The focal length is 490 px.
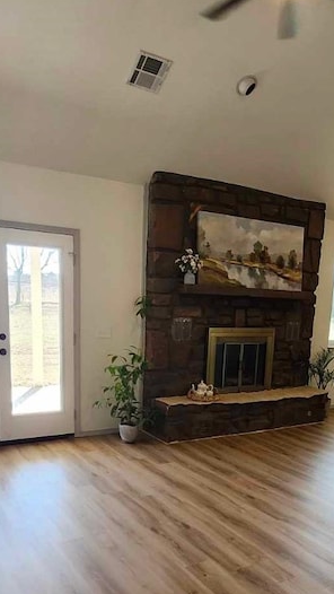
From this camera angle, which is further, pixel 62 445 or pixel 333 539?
pixel 62 445

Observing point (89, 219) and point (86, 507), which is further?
point (89, 219)

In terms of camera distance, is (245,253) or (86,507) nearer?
(86,507)

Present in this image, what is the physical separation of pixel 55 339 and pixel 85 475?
5.06 ft

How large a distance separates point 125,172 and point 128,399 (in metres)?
2.25

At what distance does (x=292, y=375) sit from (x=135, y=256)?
262 centimetres

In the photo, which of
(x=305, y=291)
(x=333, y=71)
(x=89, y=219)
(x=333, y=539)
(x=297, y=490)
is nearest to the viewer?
(x=333, y=539)

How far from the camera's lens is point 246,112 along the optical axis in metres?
4.81

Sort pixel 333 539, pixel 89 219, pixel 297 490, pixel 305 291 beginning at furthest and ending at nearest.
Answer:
pixel 305 291 > pixel 89 219 > pixel 297 490 > pixel 333 539

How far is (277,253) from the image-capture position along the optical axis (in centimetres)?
607

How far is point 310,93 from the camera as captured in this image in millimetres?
4652

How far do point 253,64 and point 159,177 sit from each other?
1449 millimetres

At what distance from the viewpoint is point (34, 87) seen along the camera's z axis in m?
4.25

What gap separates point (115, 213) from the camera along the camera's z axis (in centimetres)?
535

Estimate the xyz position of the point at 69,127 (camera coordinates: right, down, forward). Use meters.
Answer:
(-0.80, -1.35, 4.66)

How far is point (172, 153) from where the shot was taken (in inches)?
203

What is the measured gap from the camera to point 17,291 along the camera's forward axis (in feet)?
15.9

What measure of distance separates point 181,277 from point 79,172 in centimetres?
140

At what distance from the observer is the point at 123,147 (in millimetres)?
4973

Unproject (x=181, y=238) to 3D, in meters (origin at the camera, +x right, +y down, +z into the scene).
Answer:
(0.17, -0.54, 5.45)

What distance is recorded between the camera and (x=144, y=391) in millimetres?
5291

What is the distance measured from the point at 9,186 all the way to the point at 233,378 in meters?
3.05

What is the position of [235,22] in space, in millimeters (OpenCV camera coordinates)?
(502, -1825, 3871)
